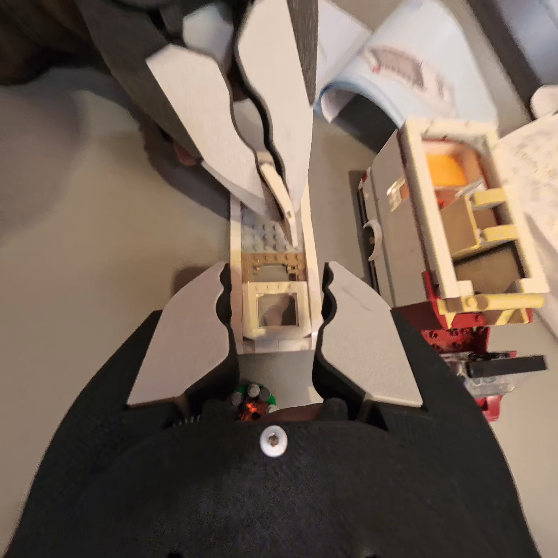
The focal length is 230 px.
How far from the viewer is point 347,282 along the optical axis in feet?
0.35

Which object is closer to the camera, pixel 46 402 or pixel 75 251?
pixel 46 402

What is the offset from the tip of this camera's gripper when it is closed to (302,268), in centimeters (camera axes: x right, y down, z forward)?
(1.9, 0.0, 3.4)

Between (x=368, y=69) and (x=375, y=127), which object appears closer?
(x=368, y=69)

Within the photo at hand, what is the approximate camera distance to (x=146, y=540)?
0.04 m

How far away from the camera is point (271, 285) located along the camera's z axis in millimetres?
168

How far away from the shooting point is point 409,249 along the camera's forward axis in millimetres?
147

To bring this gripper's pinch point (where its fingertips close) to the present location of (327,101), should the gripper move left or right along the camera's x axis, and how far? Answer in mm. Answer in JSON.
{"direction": "right", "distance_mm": 46}

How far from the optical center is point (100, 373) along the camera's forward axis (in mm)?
68

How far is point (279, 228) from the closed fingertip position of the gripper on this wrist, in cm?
5.0

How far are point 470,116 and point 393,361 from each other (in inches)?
11.02

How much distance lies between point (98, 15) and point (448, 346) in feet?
0.80

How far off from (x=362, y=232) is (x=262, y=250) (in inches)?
3.50

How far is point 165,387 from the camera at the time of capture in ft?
0.21

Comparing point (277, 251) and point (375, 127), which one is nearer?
point (277, 251)

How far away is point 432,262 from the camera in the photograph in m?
0.13

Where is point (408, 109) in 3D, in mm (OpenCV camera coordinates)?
(105, -138, 191)

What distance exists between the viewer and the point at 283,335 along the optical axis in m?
0.16

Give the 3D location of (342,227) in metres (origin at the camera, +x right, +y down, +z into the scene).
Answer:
(0.054, -0.044, 0.200)

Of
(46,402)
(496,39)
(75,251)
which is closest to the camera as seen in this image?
(46,402)

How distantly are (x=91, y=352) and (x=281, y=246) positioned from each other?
147 mm

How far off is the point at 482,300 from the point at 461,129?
0.367ft

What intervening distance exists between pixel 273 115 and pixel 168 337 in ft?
0.37

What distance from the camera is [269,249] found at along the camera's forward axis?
180mm

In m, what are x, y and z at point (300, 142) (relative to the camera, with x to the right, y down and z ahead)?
(0.011, -0.073, 0.124)

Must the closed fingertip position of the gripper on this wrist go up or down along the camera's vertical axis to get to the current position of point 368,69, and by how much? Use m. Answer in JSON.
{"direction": "up", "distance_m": 0.158}

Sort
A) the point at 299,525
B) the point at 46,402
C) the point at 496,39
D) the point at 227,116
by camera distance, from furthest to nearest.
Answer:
the point at 496,39, the point at 46,402, the point at 227,116, the point at 299,525
